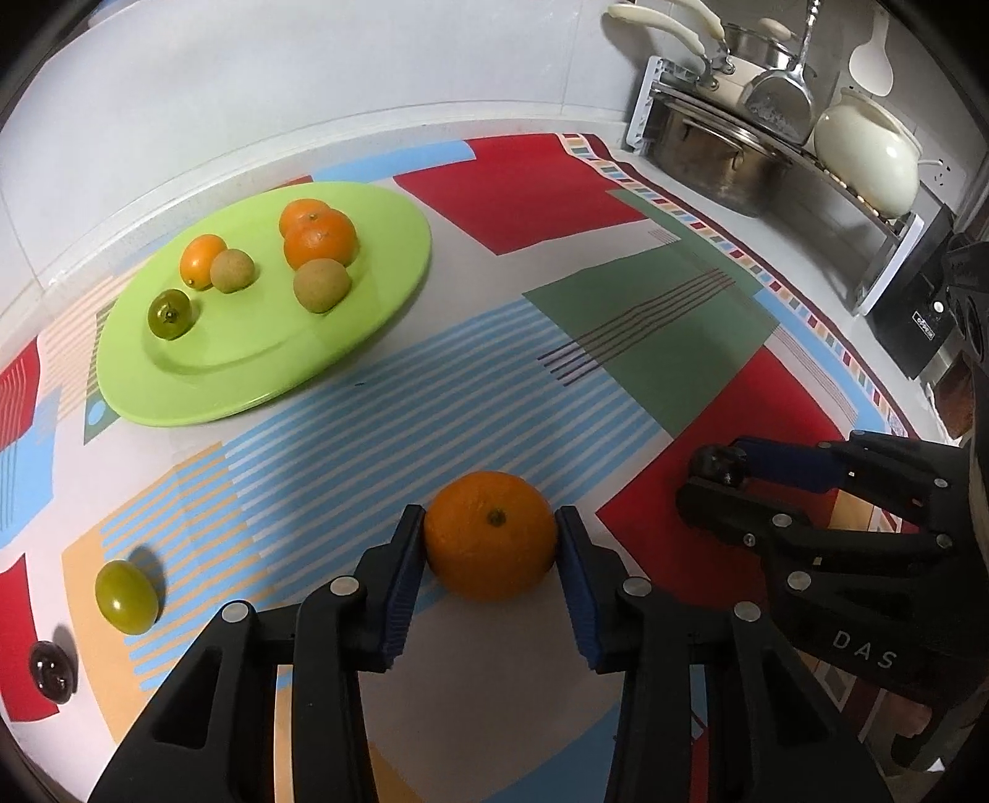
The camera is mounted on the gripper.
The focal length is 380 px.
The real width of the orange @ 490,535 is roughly 1.4 inches.
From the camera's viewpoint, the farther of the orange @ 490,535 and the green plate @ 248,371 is the green plate.
